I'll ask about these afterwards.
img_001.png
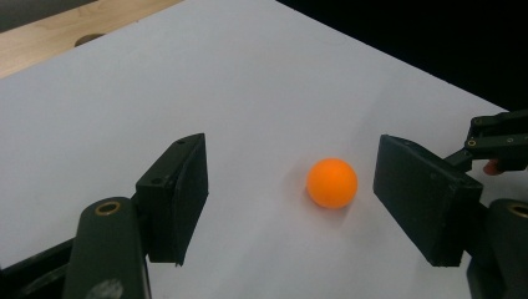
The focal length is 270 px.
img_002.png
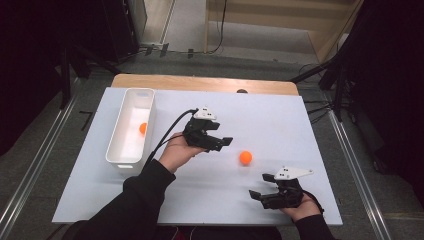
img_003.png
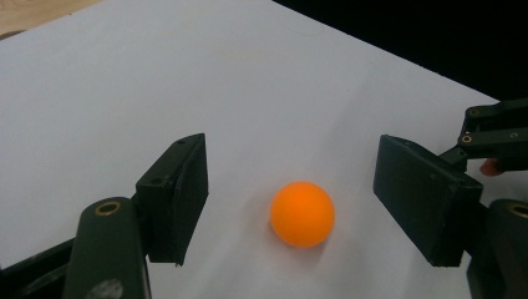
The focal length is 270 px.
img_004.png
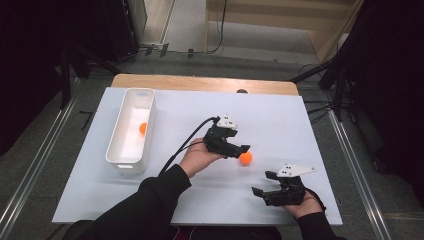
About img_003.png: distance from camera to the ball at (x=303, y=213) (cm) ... 15
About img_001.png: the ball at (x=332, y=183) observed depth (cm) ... 20
